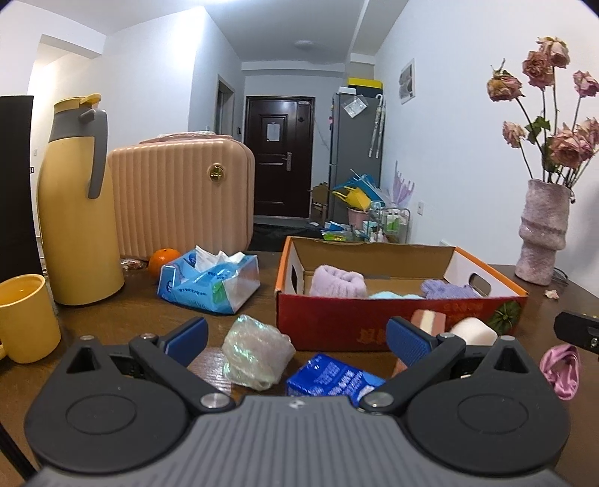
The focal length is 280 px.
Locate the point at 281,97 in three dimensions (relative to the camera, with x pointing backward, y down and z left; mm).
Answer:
(-4337, -2627, 285)

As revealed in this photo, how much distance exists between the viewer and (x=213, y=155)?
1.471 ft

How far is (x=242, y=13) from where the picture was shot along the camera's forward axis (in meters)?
2.314

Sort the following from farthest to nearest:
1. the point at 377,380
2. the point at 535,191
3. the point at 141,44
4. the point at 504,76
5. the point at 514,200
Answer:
the point at 141,44
the point at 514,200
the point at 535,191
the point at 504,76
the point at 377,380

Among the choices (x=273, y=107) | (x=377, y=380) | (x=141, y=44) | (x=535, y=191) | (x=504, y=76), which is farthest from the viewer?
(x=273, y=107)

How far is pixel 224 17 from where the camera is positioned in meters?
2.347

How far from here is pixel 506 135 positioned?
502mm

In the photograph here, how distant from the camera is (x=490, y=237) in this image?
102.3 centimetres

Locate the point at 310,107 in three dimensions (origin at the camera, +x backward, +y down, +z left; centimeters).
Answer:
(-439.0, -245.0, -21.8)

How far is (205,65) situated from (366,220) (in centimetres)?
245.1

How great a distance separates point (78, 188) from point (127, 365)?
0.349m

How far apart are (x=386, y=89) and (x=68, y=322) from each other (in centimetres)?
325.6

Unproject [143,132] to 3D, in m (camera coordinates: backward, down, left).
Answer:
(-2.429, -1.239, 1.627)

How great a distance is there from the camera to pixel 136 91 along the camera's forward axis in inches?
90.24

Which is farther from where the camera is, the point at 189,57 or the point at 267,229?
the point at 189,57

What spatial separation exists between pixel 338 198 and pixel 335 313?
2.872 meters

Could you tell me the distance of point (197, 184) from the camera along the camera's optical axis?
46.3 centimetres

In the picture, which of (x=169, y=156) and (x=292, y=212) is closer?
(x=169, y=156)

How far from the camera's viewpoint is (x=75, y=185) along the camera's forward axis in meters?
0.290

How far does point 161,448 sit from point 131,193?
536 mm

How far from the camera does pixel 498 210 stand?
0.960 meters

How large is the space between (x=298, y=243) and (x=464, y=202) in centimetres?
116.3

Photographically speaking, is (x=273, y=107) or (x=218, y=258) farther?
(x=273, y=107)
